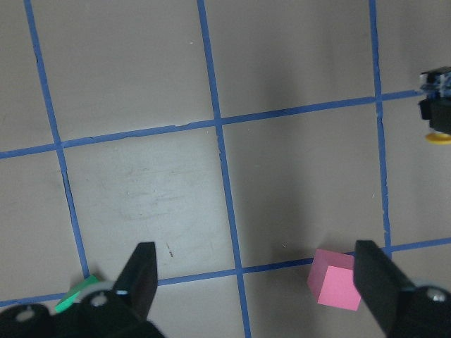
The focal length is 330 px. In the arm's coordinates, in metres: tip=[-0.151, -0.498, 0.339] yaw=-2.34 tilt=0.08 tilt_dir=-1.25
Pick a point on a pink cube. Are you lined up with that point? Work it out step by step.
Pink cube: at (331, 283)
Where the gripper would land: (235, 163)
Error right in the picture ≈ 0.132 m
Error up in the picture ≈ -0.168 m
Picture right, in the arm's axes = (cos(yaw), sin(yaw)) = (cos(-2.34), sin(-2.34)) = (-0.696, -0.718)
Picture up, in the arm's axes = (-sin(yaw), cos(yaw)) = (0.718, -0.696)
Move = error right × picture right + error up × picture up = 0.132 × (-0.696, -0.718) + (-0.168) × (0.718, -0.696) = (-0.212, 0.022) m
New position = tip + move = (-0.151, -0.498) + (-0.212, 0.022) = (-0.363, -0.476) m
Length of the move = √((-0.212)² + 0.022²) = 0.213 m
Lined up (within 0.02 m)? 0.213 ≥ 0.02, so no
